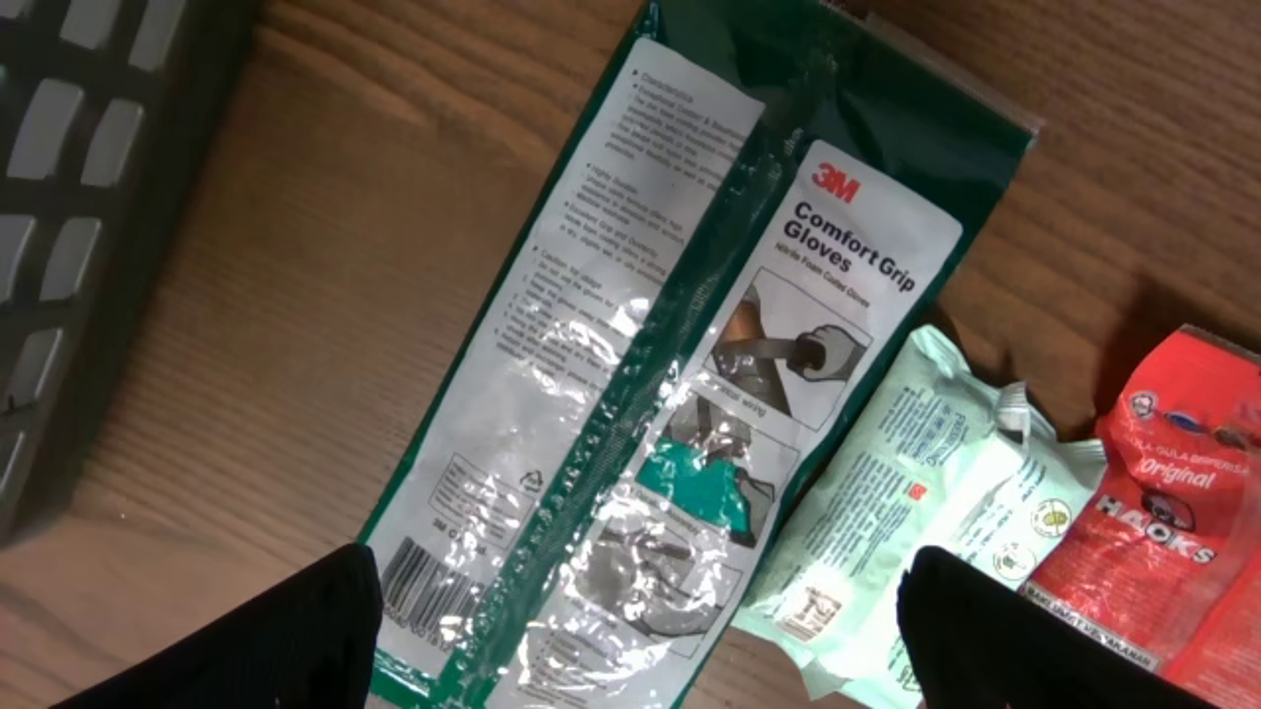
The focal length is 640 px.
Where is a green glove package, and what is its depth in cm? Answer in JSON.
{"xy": [777, 184], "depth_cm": 21.1}
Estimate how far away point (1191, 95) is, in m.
0.218
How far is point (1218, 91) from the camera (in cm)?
21.8
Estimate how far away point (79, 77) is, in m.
0.162
